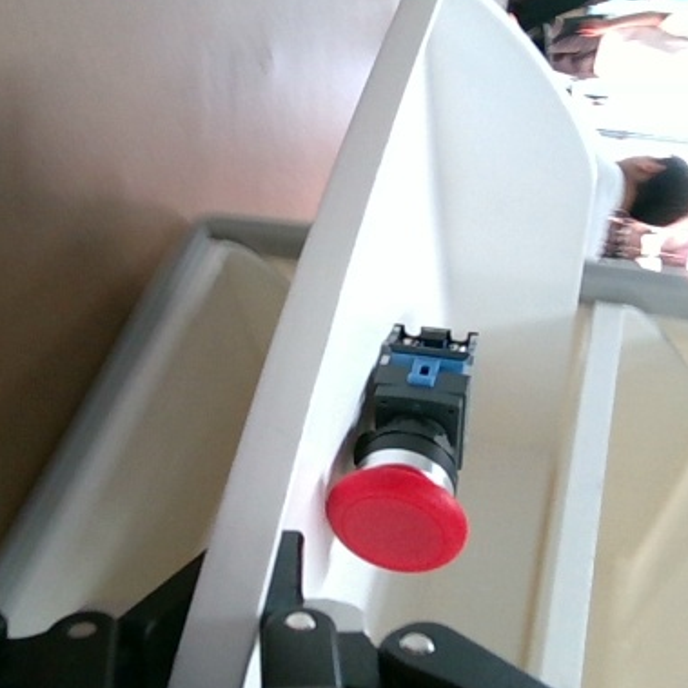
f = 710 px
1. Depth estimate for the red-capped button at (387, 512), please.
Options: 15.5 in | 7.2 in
7.2 in
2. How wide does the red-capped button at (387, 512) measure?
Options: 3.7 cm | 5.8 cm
3.7 cm
